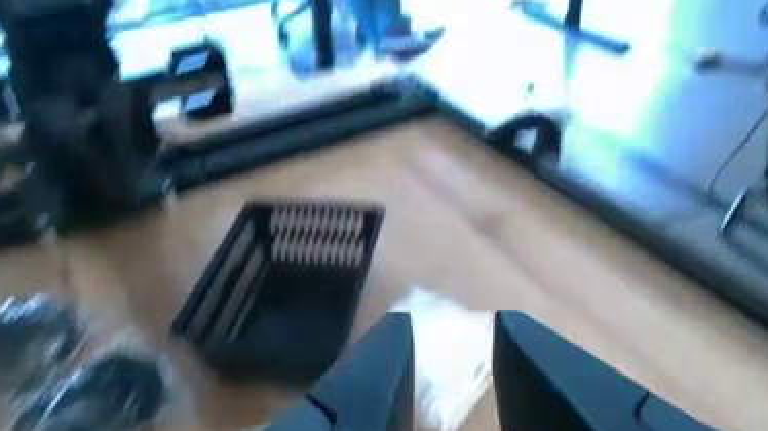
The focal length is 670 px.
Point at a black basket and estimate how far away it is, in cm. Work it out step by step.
Position in the image: (265, 319)
Endpoints: (209, 265), (355, 307)
Span in the image = √((355 - 209)² + (307 - 265)²) = 152 px
True span ≈ 11.2 cm
Depth = focal length × true span / span in the image = 670 × 11.2 / 152 = 49.4 cm
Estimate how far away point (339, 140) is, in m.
0.714
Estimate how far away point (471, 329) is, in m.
0.463
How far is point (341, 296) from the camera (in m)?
0.511
